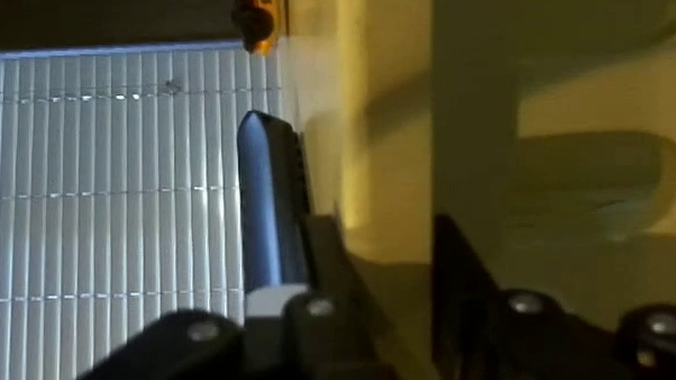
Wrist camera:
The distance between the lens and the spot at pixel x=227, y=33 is 229.4 cm.
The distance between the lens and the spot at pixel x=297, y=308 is 12.8 cm.
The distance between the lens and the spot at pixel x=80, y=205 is 214.3 cm.
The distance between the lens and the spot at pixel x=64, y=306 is 206.5 cm.
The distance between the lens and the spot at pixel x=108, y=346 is 205.4 cm.
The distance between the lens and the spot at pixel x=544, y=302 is 13.5 cm.
